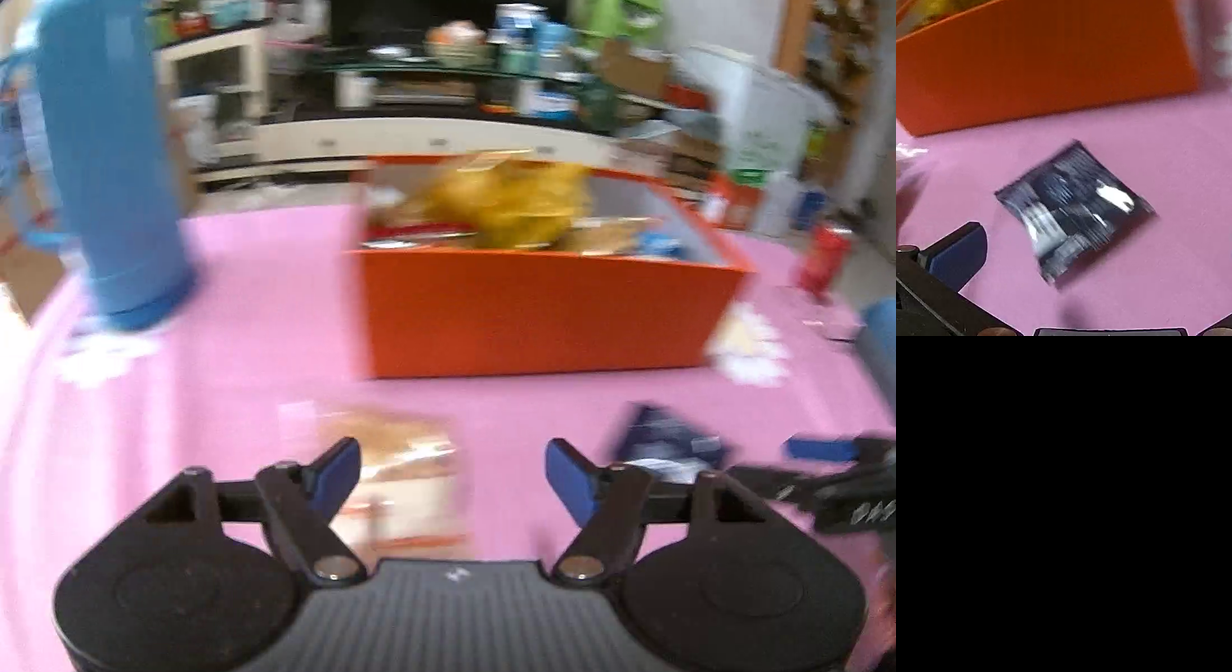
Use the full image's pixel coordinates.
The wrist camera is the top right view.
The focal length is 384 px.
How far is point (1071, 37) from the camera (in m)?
0.231
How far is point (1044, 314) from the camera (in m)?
0.180
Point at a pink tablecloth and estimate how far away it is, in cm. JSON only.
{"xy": [1208, 174], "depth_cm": 20.7}
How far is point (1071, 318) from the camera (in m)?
0.174
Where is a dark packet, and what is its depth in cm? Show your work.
Pixel: (1075, 210)
Edge pixels: (1029, 235), (1114, 175)
Size in the image = sqrt((1114 - 1029)**2 + (235 - 175)**2) = 104 px
Real size ~ 5.8 cm
Distance = focal length * real size / size in the image = 384 * 5.8 / 104 = 21.4 cm
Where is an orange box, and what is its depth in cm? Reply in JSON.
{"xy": [1044, 46], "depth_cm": 23.9}
